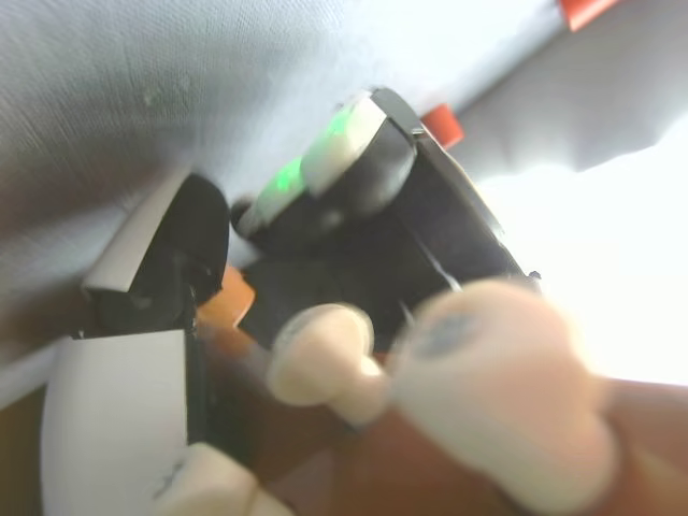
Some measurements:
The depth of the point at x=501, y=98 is 36 cm.
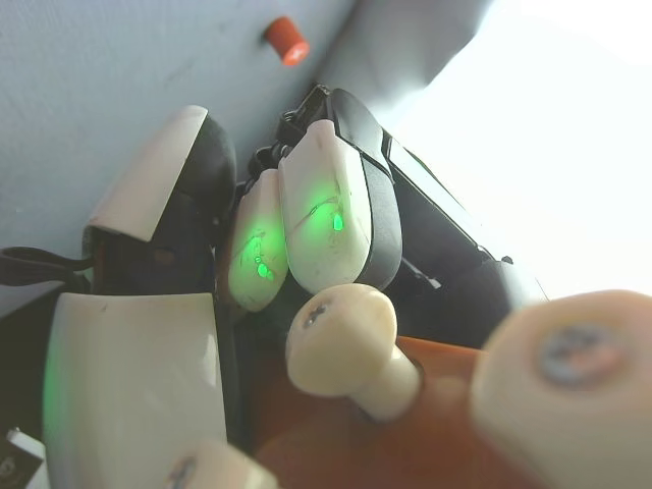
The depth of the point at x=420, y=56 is 35 cm.
